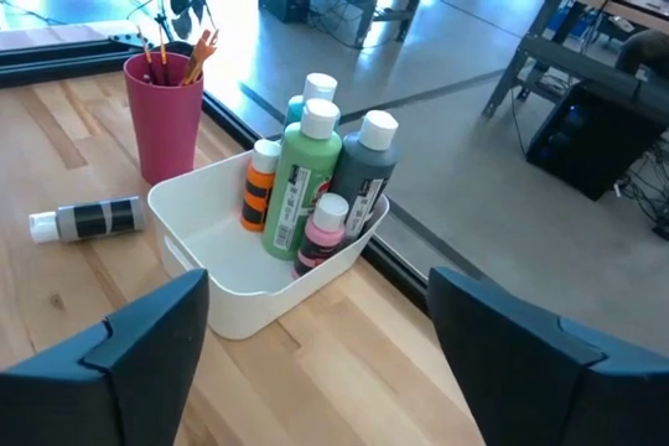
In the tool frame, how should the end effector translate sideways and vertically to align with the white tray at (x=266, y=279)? Left 3.3 cm and down 13.7 cm
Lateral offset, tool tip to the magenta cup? Left 13.2 cm
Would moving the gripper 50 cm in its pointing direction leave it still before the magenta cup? No
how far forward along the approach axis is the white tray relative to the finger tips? 25.2 cm
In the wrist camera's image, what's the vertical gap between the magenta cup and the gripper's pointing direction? Up 2.2 cm
